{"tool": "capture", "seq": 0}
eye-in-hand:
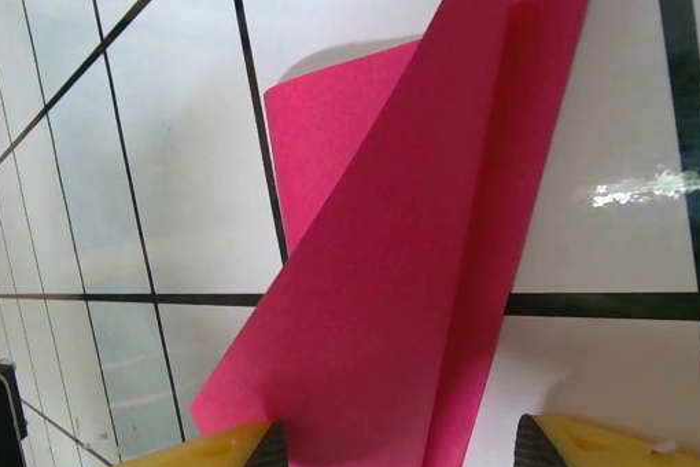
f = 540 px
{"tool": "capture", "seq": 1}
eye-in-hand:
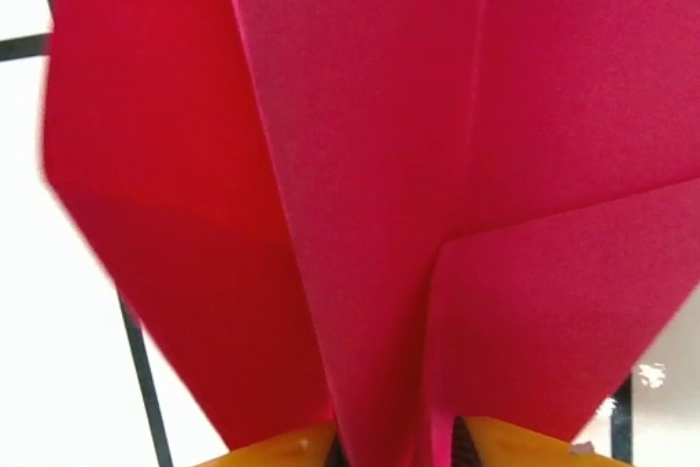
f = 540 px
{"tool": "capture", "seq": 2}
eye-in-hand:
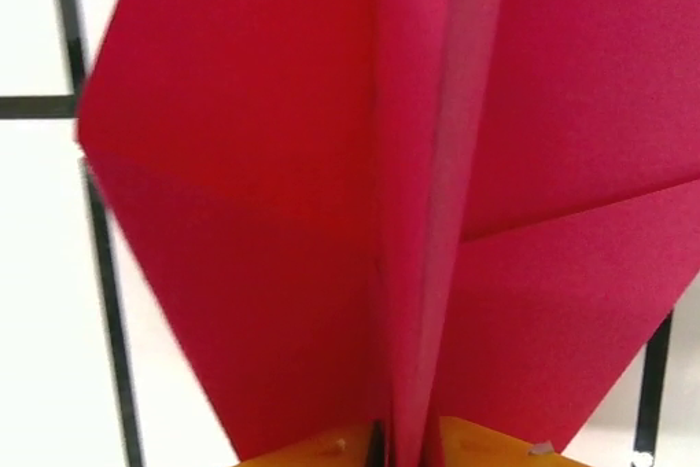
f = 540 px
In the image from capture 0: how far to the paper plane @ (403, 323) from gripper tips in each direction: right 0.00 m, up 0.02 m, forward 0.01 m
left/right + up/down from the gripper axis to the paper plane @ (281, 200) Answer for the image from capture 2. left 0.02 m, up 0.04 m
